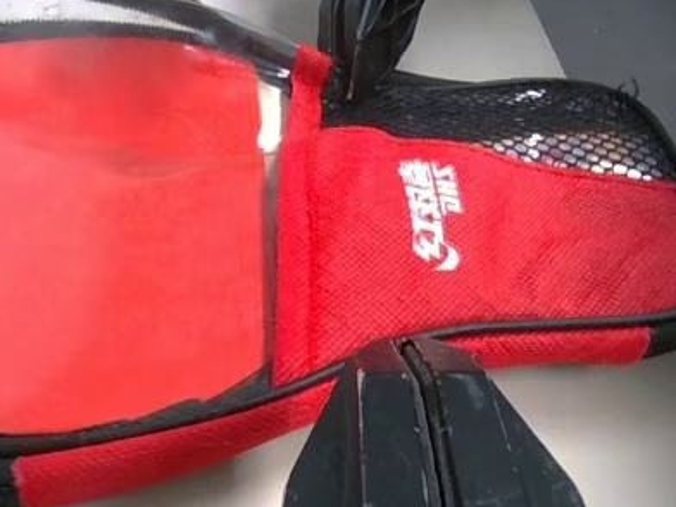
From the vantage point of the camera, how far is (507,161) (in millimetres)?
204

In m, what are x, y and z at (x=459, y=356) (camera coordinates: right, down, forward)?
(0.015, 0.013, 0.085)

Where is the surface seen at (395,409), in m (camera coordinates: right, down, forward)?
(0.006, 0.017, 0.072)

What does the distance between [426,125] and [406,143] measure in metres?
0.02

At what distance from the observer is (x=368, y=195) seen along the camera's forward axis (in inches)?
7.24

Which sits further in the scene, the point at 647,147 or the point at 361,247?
the point at 647,147

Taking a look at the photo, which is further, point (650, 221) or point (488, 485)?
point (650, 221)

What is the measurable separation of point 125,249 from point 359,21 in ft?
0.33

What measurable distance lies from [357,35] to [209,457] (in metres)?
0.14

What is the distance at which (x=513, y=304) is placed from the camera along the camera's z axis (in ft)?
0.57

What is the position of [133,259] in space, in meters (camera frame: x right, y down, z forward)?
(-0.051, 0.002, 0.172)

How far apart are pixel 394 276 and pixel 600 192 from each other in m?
0.09

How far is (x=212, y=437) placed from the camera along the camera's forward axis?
14.3 cm

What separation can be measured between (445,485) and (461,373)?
0.057ft

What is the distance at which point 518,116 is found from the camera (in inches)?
8.81

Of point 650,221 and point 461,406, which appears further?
point 650,221

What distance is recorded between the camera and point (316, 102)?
0.745 ft

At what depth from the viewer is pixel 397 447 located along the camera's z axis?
0.07 meters

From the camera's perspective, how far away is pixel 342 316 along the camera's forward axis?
6.36 inches

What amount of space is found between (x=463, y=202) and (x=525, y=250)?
0.070 ft

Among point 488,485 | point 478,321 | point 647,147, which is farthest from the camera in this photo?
point 647,147

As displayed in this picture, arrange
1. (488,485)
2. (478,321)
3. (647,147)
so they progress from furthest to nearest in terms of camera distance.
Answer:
(647,147), (478,321), (488,485)

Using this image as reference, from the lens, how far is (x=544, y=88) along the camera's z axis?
0.792 ft
